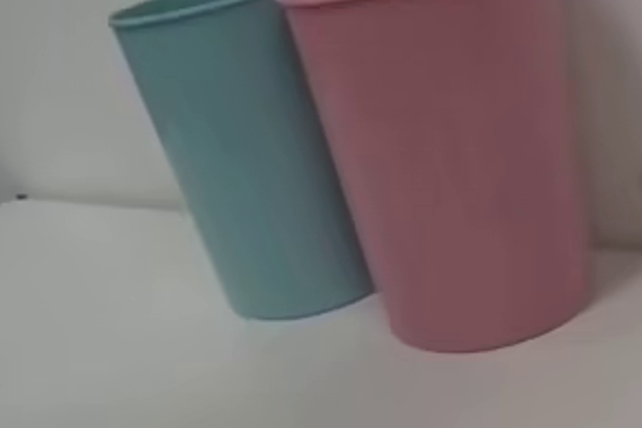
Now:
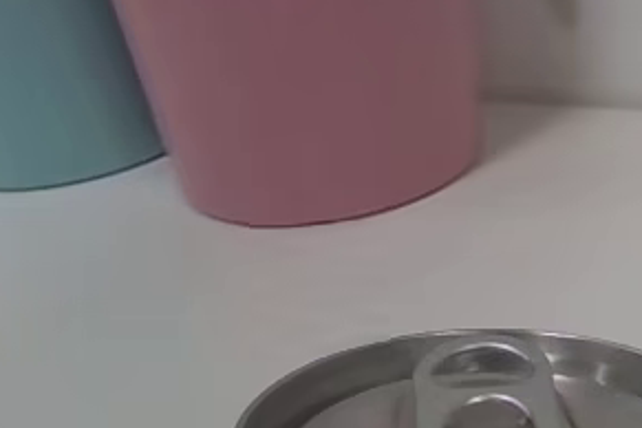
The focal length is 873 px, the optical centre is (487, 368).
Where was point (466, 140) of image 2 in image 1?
[578, 288]
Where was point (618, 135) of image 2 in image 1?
out of view
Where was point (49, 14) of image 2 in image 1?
[304, 211]
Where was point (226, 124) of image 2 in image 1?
[418, 289]
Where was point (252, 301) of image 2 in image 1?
[435, 406]
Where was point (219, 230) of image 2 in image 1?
[412, 354]
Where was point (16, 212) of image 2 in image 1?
[279, 337]
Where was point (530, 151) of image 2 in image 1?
[625, 292]
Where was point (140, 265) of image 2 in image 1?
[362, 379]
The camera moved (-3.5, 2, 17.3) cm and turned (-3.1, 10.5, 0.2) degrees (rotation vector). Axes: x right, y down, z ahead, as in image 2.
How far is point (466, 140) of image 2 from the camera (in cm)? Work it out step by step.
In image 1: (578, 288)
Lens distortion: small
Without the rotation = (578, 288) rotated by (3.1, -10.5, -0.2) degrees = (417, 240)
Shift in y = 240 - 140 = 100 px
Pixels from centre = 240 - 368 = -128 px
Depth = (focal length * move down - pixels from centre * move ahead) / shift = (873 * 2 - (-128) * 17.3) / 100 = (1746 - (-2214.4)) / 100 = 3960.4 / 100 = 39.6 cm
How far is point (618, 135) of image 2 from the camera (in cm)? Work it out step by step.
In image 1: out of view, so can't triangulate
Estimated depth ≈ 41.4 cm
